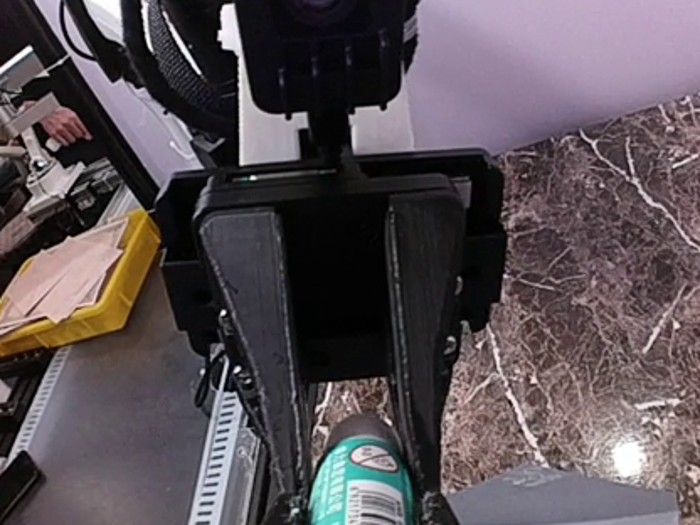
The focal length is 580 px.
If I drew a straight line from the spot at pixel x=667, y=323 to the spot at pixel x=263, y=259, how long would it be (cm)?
approx 45.4 centimeters
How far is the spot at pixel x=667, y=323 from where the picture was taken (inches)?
18.3 inches, roughly.
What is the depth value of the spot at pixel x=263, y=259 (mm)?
It's roughly 134 millimeters from the lens.
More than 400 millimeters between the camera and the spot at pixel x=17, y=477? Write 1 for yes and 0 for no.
1
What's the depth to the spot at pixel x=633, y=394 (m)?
I'd say 0.434 meters.
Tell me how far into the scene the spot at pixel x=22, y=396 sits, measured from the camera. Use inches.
About 31.6 inches.
